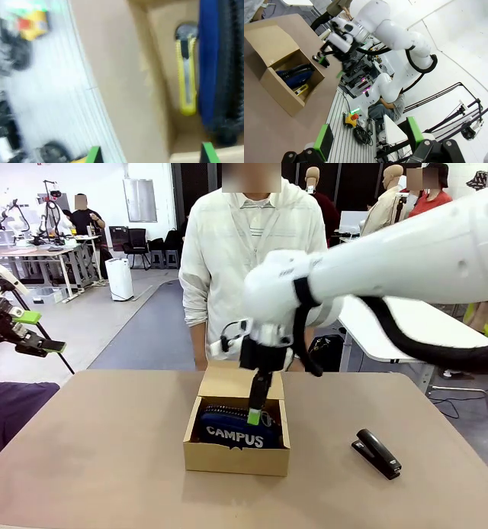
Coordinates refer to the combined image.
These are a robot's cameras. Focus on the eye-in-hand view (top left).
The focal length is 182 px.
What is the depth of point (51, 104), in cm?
57.4
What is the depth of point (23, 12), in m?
0.44
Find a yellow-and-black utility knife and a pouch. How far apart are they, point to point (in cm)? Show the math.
Yellow-and-black utility knife: pixel (186, 79), depth ≈ 29.2 cm
Pouch: pixel (229, 57), depth ≈ 17.6 cm
Difference across the image ≈ 2.7 cm
Depth difference = 29.2 - 17.6 = 11.6 cm
Total distance = √(difference across the image² + depth difference²) = √(2.7² + 11.6²) = 11.9 cm
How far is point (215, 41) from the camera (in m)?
0.18
